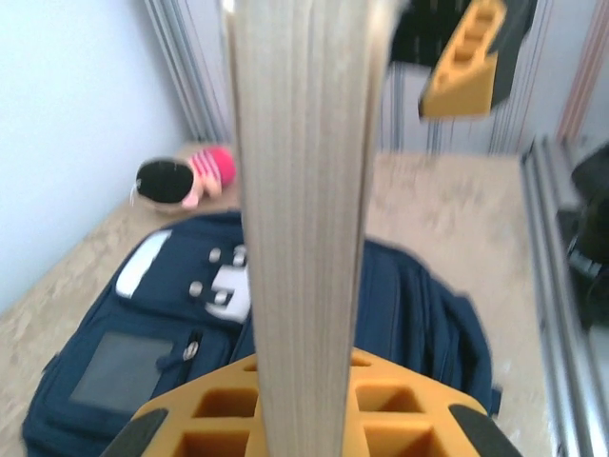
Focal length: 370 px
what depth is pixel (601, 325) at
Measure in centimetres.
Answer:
about 39.3 centimetres
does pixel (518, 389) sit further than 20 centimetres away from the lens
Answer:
yes
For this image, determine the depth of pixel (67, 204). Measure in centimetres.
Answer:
about 67.6 centimetres
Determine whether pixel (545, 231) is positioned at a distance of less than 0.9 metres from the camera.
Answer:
yes
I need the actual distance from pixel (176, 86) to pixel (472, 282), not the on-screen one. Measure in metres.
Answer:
about 0.752 metres
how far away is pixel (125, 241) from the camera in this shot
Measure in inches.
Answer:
about 24.9 inches
